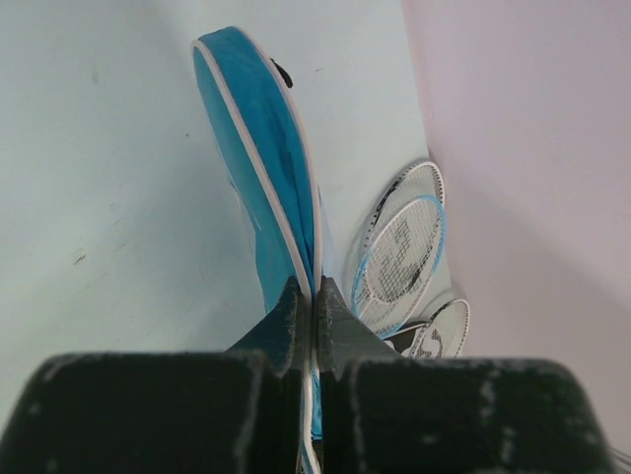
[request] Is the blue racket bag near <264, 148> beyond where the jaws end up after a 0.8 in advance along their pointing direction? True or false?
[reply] true
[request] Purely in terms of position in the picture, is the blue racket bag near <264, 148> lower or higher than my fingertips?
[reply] In the picture, the blue racket bag near <264, 148> appears higher than the fingertips.
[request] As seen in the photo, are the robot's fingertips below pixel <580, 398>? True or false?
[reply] False.
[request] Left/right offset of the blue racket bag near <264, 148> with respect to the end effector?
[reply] From here, 2.0 cm left.
